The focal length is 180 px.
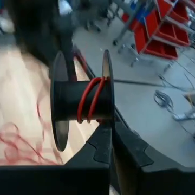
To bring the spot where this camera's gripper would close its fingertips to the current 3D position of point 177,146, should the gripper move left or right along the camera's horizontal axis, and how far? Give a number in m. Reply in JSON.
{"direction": "right", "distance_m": 0.887}

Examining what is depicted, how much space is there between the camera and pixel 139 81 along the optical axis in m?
2.792

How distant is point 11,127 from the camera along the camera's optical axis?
377 mm

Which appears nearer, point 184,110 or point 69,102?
point 69,102

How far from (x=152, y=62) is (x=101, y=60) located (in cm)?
148.6

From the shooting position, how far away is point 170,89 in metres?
3.124

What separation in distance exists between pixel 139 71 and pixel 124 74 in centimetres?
48.3

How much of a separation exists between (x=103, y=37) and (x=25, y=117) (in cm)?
341.2

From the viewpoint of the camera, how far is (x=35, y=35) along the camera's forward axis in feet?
0.636

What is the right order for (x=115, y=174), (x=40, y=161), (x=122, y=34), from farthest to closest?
(x=122, y=34) → (x=115, y=174) → (x=40, y=161)

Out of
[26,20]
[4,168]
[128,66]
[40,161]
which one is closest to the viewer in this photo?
[4,168]

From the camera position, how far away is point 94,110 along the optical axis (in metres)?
0.118

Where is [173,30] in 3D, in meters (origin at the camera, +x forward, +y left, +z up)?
(3.093, -1.338, 1.177)

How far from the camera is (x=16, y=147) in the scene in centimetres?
35.0

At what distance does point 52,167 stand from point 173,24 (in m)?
3.427

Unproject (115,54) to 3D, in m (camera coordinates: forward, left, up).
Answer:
(3.173, -0.326, 0.776)

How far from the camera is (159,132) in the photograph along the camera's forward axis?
2023mm

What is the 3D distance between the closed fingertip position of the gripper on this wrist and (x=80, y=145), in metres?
0.334

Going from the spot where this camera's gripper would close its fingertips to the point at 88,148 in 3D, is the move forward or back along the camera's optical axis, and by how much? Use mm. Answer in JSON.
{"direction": "back", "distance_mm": 40}

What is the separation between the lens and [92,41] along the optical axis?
3174 millimetres

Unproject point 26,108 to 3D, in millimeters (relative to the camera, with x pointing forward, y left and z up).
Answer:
(431, 176, -27)

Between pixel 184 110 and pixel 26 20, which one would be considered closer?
pixel 26 20

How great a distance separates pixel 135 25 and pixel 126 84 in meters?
1.391

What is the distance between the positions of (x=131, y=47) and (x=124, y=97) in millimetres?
1474

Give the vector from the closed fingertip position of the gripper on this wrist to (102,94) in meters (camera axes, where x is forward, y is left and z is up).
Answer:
(0.008, 0.006, 0.021)

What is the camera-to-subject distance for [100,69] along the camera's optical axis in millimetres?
2508

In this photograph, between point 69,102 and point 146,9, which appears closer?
point 69,102
